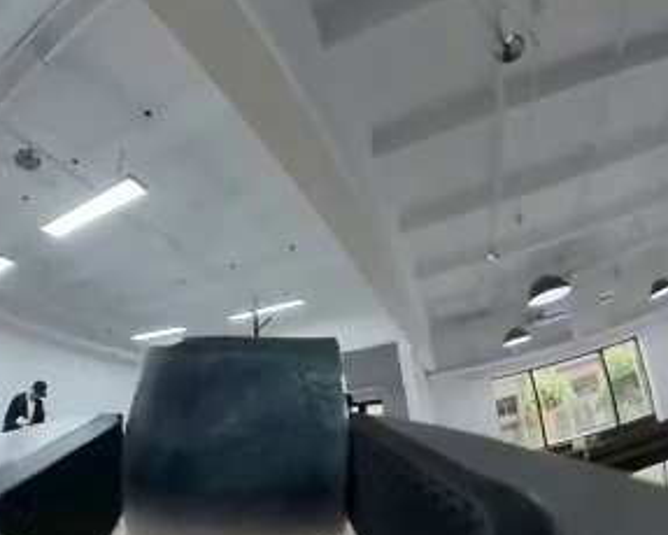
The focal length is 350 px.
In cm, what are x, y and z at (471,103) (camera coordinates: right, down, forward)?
(141.4, -157.4, 335.6)

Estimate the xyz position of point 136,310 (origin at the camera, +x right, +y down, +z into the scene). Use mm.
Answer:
(-4040, 955, 6520)

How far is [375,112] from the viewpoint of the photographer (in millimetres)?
3278

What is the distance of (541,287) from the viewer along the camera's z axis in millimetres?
4056

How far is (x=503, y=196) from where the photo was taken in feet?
15.30

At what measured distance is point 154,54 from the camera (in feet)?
7.10

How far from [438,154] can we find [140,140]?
314.3 cm

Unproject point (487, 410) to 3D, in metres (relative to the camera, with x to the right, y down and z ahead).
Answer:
(3.311, 2.960, 7.321)

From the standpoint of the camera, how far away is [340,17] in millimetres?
2267

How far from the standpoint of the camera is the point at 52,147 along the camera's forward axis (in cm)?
259.4

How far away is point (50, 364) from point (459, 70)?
745.7cm

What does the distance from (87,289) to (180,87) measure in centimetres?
477.4

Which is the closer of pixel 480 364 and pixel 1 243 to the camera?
pixel 1 243

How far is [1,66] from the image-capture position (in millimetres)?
1516

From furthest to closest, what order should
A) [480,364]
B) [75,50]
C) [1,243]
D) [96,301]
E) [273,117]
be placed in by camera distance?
[480,364] > [96,301] > [1,243] > [75,50] > [273,117]

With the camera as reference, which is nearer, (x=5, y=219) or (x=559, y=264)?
(x=5, y=219)

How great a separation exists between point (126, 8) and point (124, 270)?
429.3 cm

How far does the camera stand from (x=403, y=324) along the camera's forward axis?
408.3cm

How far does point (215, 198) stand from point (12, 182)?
2.41 m

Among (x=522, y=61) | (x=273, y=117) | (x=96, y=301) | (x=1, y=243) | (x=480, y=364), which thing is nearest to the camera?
(x=273, y=117)

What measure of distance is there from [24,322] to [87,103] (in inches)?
167.82

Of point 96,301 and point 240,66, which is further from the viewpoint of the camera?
point 96,301

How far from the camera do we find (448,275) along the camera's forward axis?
6138 mm
